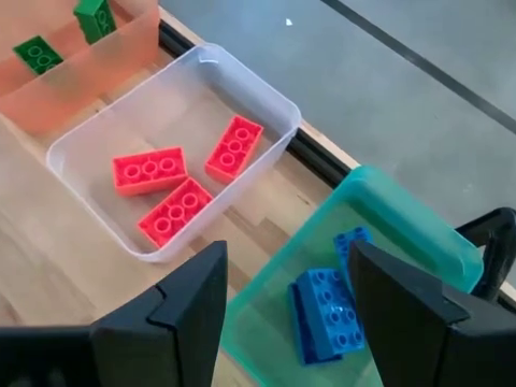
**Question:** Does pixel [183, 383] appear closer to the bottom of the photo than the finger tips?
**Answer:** Yes.

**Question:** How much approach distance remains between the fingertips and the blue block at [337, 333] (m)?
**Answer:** 0.11 m from the fingertips.

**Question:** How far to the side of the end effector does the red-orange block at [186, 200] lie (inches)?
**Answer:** That's 3 in left.

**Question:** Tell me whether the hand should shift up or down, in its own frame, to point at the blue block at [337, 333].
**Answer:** Go down.

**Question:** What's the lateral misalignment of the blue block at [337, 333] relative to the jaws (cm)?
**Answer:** Best guess: 5 cm right.

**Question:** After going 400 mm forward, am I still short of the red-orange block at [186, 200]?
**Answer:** No.

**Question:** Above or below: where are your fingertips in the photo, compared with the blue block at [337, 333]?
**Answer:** In the photo, the fingertips are above the blue block at [337, 333].

